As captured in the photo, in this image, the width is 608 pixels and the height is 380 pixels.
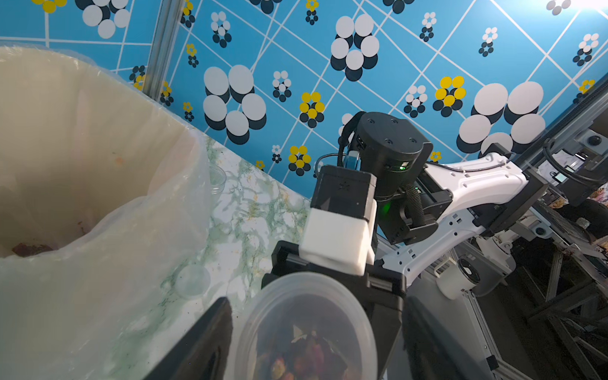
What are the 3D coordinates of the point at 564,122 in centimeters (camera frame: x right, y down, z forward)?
(66.4, -16.3, 60.2)

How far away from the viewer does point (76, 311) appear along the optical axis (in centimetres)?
17.8

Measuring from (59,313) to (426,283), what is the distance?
0.917 meters

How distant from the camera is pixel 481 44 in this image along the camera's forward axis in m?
0.571

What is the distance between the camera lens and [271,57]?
680mm

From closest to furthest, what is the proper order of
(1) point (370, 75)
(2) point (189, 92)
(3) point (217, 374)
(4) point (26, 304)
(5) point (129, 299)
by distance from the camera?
1. (3) point (217, 374)
2. (4) point (26, 304)
3. (5) point (129, 299)
4. (1) point (370, 75)
5. (2) point (189, 92)

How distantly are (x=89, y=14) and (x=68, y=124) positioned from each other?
0.349 meters

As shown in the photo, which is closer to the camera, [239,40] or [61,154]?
[61,154]

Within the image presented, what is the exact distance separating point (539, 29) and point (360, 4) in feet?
1.374

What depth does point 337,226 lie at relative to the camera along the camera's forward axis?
0.123m

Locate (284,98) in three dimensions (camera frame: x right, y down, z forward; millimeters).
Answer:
(-58, -261, 733)

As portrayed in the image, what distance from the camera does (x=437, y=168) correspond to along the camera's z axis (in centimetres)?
31.7

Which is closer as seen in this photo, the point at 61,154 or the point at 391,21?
the point at 61,154

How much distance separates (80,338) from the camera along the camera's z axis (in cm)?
18.8

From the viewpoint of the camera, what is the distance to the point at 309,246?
0.124m

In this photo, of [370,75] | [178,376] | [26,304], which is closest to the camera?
[178,376]

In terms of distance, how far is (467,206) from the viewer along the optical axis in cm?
32.0

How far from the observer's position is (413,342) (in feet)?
0.286

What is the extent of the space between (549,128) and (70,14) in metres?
1.123

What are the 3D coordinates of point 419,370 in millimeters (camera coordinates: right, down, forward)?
(37, 53, 83)

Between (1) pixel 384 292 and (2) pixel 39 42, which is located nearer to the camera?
(1) pixel 384 292

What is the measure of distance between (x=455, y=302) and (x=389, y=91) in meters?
0.709

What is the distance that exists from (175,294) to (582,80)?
993mm
